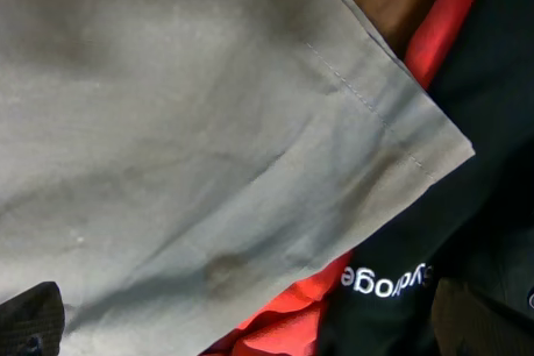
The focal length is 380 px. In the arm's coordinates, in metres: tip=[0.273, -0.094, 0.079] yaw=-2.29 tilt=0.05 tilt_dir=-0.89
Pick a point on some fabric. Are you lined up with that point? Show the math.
Fabric: pixel (158, 132)
Where the gripper would land: (243, 174)
Error right in the picture ≈ -0.039 m
Error up in the picture ≈ 0.022 m
Picture right, in the arm's axes = (cos(yaw), sin(yaw)) = (cos(-2.29), sin(-2.29)) = (-0.659, -0.752)
Picture up, in the arm's axes = (-sin(yaw), cos(yaw)) = (0.752, -0.659)
Move = error right × picture right + error up × picture up = -0.039 × (-0.659, -0.752) + 0.022 × (0.752, -0.659) = (0.042, 0.015) m
New position = tip + move = (0.273, -0.094) + (0.042, 0.015) = (0.315, -0.079) m
Distance to move = √(0.042² + 0.015²) = 0.045 m
Lined up (within 0.02 m)? 0.045 ≥ 0.02, so no
